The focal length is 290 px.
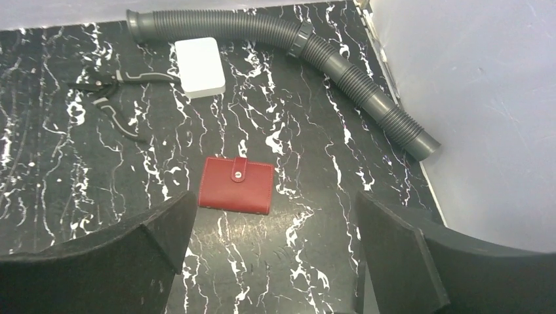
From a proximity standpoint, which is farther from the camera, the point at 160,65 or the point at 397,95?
the point at 397,95

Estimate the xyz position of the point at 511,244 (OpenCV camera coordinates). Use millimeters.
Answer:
(311, 113, 374)

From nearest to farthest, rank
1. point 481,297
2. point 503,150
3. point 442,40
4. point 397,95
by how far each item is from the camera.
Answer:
point 481,297
point 503,150
point 442,40
point 397,95

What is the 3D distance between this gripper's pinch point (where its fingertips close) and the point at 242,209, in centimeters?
27.6

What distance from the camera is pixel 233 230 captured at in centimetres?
41.4

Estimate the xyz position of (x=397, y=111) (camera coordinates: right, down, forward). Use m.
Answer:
(0.195, -0.079, 0.464)

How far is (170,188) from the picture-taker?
424mm

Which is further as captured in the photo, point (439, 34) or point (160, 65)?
point (160, 65)

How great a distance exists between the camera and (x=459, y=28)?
0.395m

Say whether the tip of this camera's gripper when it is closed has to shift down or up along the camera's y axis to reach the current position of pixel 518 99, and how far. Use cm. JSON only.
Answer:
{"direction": "up", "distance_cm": 9.1}

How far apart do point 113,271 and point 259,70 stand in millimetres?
475

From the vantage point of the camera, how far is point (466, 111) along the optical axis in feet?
1.342

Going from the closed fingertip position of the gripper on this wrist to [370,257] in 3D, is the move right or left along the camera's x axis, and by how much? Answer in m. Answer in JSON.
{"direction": "right", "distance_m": 0.043}

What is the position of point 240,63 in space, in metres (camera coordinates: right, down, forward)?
(-0.069, -0.173, 0.511)

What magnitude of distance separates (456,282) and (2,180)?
0.548m

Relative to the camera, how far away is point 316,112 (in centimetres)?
49.5

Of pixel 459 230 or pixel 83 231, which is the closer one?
pixel 83 231

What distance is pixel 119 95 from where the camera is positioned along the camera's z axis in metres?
0.464

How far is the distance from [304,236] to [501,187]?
274mm

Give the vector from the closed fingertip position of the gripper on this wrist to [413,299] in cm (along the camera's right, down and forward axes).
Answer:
(4.4, 2.4, -6.2)

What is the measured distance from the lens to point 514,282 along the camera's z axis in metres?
0.053

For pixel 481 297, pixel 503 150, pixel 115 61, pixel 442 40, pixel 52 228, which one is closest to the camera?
pixel 481 297

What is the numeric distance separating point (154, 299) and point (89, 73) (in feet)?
1.623

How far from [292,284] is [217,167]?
7.85 inches

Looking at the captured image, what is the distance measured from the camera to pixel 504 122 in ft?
1.166

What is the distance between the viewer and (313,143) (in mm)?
475

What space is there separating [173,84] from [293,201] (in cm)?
28.1
